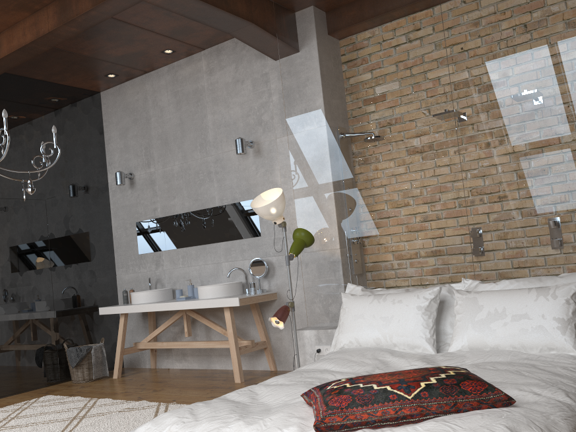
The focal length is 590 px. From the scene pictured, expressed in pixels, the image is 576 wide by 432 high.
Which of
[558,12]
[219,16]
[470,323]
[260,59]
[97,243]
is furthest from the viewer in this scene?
[97,243]

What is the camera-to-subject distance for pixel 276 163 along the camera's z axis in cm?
568

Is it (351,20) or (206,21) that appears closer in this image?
(351,20)

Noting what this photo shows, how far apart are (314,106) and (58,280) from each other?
365 centimetres

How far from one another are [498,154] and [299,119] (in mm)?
1644

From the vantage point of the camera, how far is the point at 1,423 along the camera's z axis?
4.63 meters

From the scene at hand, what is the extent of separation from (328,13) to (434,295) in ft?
7.81

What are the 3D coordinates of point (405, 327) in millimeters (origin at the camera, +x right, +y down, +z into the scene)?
(711, 675, 3509)

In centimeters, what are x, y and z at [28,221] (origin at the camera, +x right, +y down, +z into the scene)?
(-276, 6, 632)

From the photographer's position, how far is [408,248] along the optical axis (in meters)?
4.17

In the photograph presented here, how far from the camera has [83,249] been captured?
6806 millimetres

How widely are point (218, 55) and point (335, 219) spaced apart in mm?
2580

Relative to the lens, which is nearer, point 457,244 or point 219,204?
point 457,244

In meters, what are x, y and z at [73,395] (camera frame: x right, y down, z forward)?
(-2.02, 1.69, 5.56)

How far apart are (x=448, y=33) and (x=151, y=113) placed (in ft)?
12.5

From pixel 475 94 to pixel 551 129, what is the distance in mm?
553

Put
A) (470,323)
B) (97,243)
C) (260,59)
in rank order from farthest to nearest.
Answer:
(97,243) → (260,59) → (470,323)

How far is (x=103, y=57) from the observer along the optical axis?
20.3ft

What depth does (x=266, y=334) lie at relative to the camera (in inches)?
225

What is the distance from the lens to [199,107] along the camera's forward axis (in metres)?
6.30

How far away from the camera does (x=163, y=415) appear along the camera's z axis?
2.61 meters

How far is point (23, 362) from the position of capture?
606cm

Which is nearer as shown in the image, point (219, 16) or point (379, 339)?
point (379, 339)
